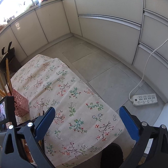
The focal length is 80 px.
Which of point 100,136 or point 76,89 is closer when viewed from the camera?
point 100,136

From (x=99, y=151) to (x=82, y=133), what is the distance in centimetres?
7.8

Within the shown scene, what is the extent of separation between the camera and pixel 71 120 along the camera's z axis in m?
0.221

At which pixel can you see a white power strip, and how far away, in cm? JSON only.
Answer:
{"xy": [145, 99], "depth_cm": 41.6}

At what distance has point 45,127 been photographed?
0.076 meters

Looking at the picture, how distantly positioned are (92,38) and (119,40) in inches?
14.95

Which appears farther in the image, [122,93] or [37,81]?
[122,93]

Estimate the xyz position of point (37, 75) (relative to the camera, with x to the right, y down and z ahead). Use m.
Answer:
(-0.251, -0.045, 0.372)

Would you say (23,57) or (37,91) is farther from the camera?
(23,57)

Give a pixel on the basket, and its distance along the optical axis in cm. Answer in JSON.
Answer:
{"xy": [21, 103], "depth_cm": 23.6}

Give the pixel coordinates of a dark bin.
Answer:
(7, 56)

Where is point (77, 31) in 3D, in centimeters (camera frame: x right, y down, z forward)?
(-9.7, -72.7, 93.8)

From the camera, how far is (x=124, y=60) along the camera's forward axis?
0.572 metres

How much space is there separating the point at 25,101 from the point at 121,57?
0.714 meters

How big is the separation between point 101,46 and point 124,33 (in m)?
0.389

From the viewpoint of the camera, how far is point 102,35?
0.617 m

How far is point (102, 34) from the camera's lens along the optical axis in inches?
24.08

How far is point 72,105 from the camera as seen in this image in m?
0.250

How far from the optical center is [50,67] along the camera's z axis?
1.250ft

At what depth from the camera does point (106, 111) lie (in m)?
0.219
